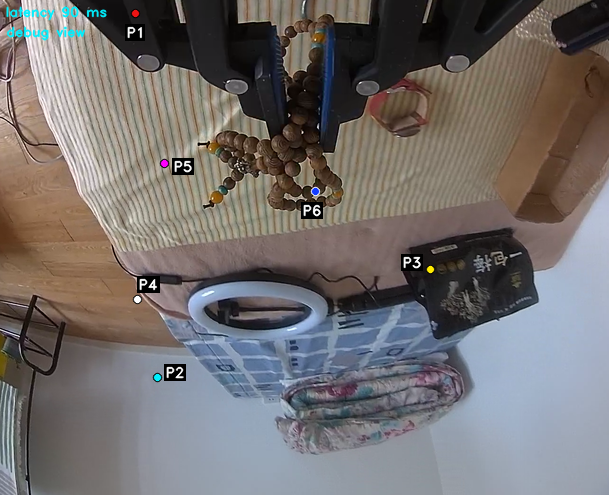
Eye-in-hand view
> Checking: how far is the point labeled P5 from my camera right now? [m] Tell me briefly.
0.276 m.
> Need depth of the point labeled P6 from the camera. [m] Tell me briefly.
It's roughly 0.139 m from the lens.
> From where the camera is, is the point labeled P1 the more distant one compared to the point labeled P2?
No.
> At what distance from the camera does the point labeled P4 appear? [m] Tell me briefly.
1.130 m from the camera.
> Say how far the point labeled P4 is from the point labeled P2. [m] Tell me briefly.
The distance is about 0.629 m.
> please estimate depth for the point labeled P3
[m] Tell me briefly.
Looks like 0.422 m.
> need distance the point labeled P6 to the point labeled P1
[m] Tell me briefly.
0.110 m
